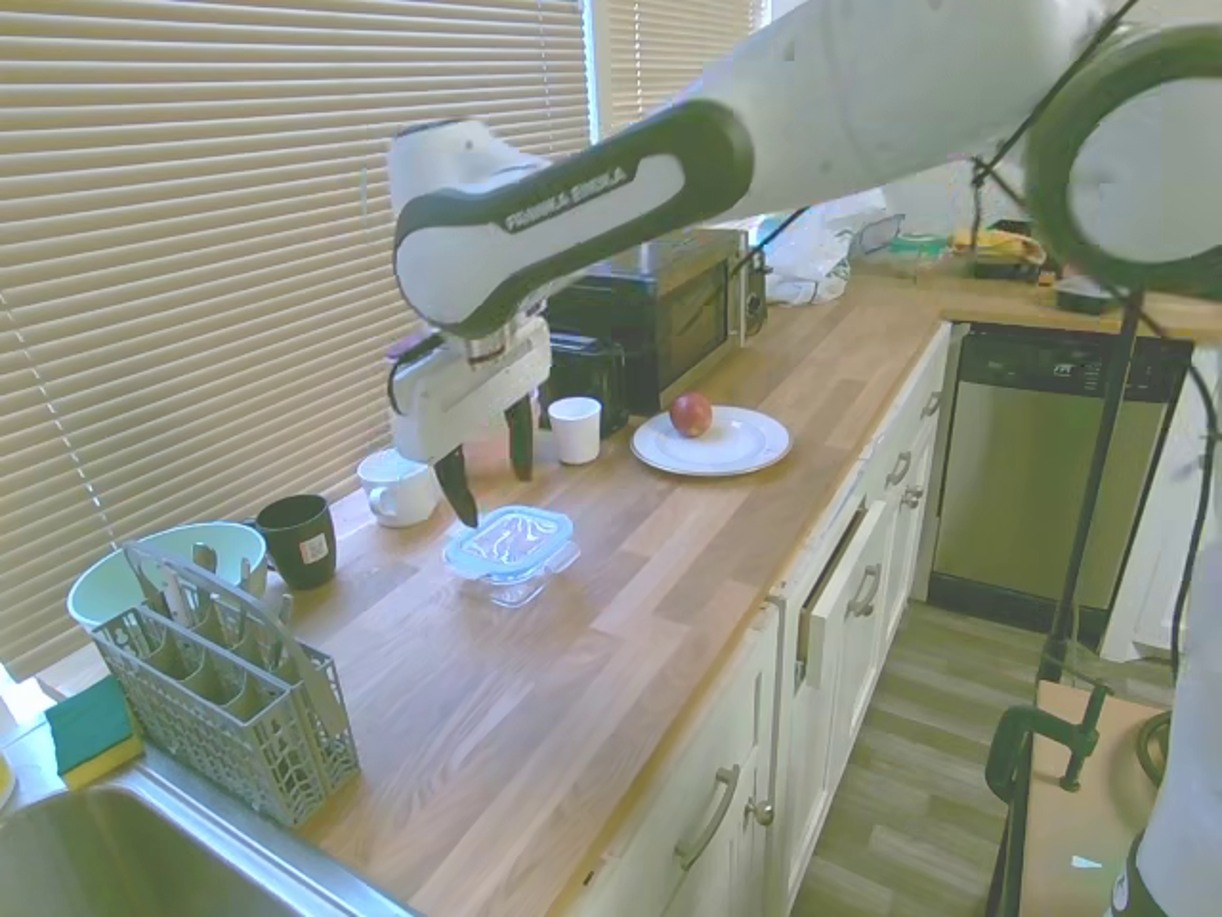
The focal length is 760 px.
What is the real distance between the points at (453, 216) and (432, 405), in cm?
19.6
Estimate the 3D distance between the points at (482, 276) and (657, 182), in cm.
13.1
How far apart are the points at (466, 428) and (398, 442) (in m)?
0.07
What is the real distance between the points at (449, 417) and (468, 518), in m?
0.12
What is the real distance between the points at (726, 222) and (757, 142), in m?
0.05
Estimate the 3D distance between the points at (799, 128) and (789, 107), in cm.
1.2
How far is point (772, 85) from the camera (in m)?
0.41
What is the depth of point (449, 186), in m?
0.58
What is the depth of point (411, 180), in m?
0.58
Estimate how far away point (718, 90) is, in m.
0.42
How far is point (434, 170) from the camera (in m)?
0.57
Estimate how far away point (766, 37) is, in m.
0.42
